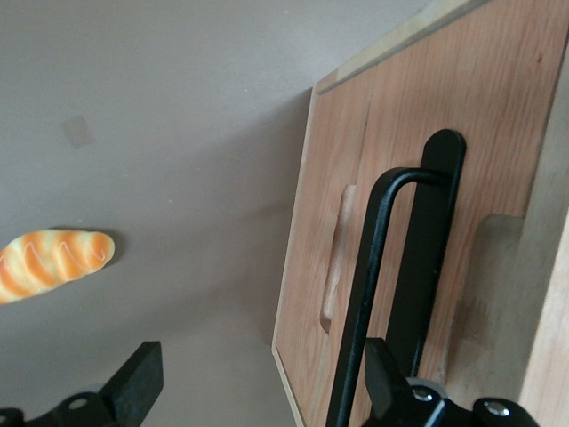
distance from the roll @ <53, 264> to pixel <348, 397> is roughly 310 mm
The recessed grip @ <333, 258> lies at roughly 286 mm from the camera.
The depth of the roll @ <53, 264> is 340 mm.
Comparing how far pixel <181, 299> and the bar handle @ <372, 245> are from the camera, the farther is pixel <181, 299>.
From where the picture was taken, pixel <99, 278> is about 380 mm away.
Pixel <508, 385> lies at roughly 120 mm from the camera.
